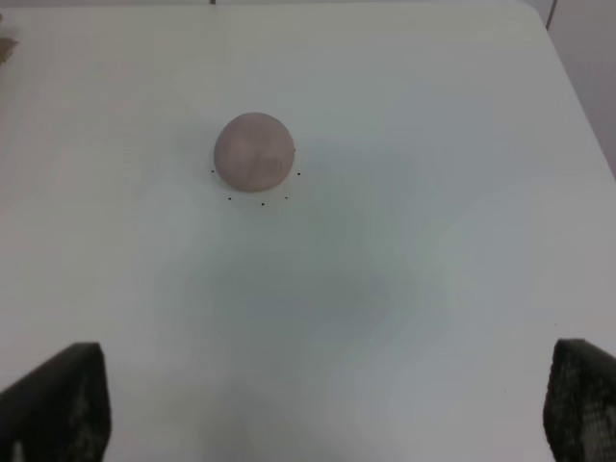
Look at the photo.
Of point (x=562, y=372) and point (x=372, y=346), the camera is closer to point (x=562, y=372).
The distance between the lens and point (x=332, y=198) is 49.7 centimeters.
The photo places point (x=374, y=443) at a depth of 36.2 centimeters.
